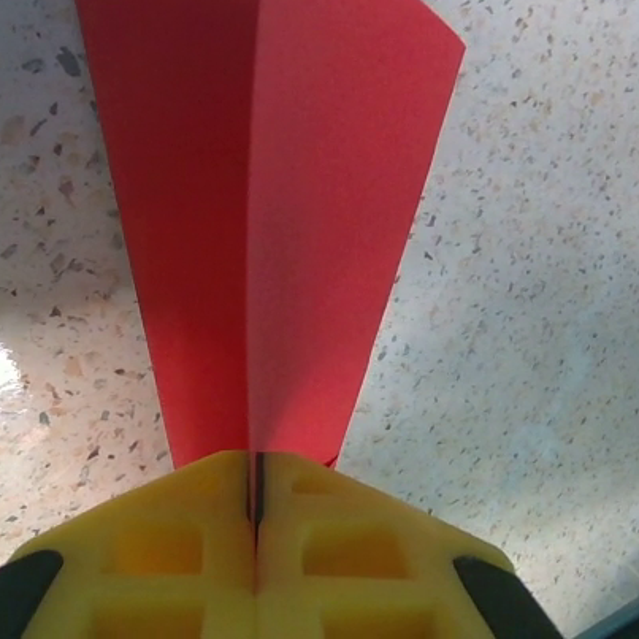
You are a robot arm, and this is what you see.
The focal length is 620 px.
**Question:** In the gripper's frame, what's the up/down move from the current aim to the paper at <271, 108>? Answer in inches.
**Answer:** 1.8 inches up

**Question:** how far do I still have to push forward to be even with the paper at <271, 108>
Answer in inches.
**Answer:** about 1.9 inches

